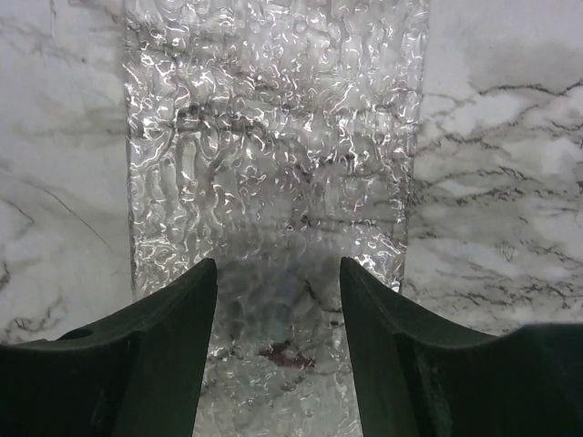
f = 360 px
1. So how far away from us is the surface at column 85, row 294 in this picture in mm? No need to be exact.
156
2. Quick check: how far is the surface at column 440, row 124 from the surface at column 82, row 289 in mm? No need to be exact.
170
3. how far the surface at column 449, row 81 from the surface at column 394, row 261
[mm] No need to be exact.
79
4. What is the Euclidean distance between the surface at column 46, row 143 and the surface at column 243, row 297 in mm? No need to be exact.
104
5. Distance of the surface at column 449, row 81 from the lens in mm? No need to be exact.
146
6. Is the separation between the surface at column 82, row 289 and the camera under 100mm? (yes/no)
no
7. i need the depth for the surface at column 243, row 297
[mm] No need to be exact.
159
